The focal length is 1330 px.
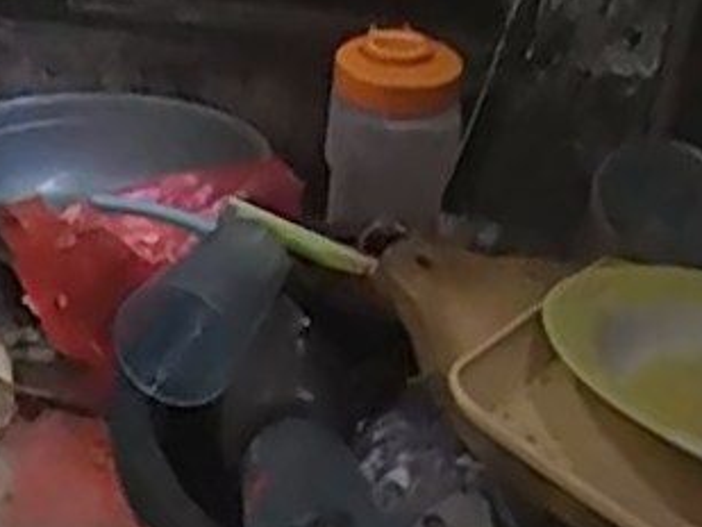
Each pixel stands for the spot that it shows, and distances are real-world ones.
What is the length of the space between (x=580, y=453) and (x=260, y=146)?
696 mm

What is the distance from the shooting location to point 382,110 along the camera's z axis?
1.04 metres

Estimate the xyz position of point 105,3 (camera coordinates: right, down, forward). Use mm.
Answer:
(-271, -289, 1457)

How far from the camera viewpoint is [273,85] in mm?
1442

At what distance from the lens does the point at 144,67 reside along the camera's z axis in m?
1.43

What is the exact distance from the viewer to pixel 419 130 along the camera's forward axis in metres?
0.99

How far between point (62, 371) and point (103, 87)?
1.370ft

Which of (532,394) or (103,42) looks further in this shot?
(103,42)

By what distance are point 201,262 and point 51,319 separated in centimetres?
26.1

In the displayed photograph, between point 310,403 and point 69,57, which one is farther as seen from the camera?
point 69,57

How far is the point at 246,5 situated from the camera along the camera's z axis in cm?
147.2

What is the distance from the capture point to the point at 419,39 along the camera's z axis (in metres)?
1.09

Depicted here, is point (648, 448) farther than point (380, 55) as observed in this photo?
No

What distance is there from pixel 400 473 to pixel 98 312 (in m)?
0.43

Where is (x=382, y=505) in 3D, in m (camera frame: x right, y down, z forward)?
(0.015, 0.120, 0.669)

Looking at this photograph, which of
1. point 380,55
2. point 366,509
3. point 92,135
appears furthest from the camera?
point 92,135

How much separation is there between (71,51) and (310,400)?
2.643 ft

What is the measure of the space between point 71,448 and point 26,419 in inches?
1.78

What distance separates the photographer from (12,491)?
994 millimetres

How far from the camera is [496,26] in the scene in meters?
1.55

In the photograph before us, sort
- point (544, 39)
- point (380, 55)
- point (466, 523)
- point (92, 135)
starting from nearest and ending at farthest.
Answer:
point (466, 523)
point (380, 55)
point (92, 135)
point (544, 39)

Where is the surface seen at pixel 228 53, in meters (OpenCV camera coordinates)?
(-0.135, -0.232, 1.463)

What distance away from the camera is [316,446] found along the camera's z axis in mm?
697
